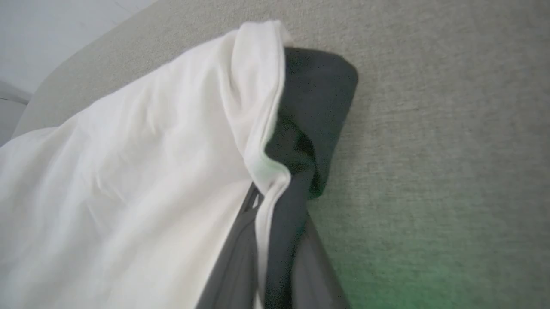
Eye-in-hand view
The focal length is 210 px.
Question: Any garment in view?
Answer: yes

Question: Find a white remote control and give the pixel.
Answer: white remote control not visible

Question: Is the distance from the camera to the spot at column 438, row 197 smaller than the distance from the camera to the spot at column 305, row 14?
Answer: yes

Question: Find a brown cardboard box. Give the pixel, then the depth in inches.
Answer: brown cardboard box not visible

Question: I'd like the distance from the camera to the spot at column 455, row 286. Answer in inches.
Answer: 2.7

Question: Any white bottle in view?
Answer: no

